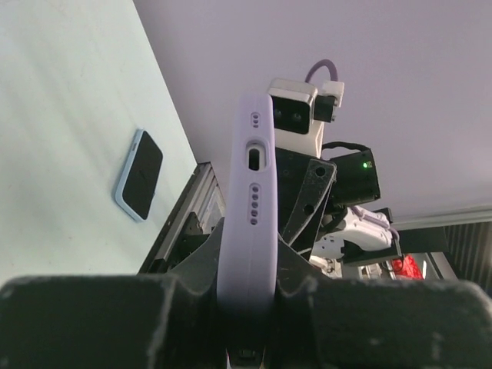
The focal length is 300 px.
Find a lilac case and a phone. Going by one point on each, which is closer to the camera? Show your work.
Lilac case: at (247, 274), depth ≈ 6.7 cm
Phone: at (135, 188), depth ≈ 50.2 cm
Depths: 6.7 < 50.2
Closer to the camera: lilac case
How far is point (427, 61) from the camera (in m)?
0.675
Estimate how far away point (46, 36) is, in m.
0.386
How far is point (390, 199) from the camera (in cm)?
89.1
